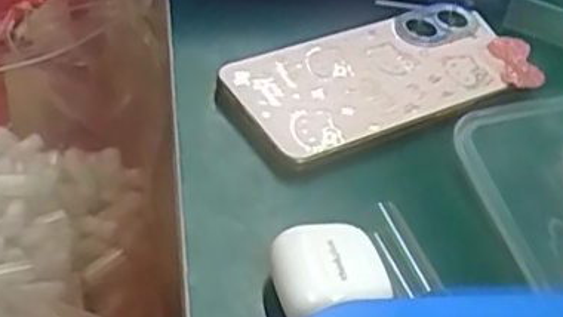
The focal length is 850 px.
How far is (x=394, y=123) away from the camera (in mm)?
419

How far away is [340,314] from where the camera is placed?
0.991ft

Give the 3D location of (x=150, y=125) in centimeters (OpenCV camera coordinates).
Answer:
(-13.2, -3.3, 85.4)

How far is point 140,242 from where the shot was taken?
2.819ft

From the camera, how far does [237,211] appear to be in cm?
38.0

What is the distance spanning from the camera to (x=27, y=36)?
3.177ft

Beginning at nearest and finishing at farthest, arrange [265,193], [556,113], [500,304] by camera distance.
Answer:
[500,304]
[265,193]
[556,113]

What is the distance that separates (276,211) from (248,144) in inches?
1.67

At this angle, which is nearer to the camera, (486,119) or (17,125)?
(486,119)

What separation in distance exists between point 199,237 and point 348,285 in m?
0.073

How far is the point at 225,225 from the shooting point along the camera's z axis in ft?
1.222

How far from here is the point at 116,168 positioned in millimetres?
922

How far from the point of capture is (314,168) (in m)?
0.401

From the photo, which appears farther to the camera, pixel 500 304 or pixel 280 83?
pixel 280 83

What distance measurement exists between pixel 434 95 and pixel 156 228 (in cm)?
52.7

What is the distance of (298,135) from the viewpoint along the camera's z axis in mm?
402

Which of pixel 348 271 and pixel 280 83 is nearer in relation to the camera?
pixel 348 271

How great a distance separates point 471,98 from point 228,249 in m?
0.161

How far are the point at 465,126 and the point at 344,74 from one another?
6.9cm

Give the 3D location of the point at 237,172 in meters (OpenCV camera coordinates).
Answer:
(-0.020, 0.007, 0.397)

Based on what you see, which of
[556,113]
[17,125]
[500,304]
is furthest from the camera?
[17,125]

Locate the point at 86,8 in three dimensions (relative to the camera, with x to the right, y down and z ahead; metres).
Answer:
(-0.206, -0.159, 0.901)

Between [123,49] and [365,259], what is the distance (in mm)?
534
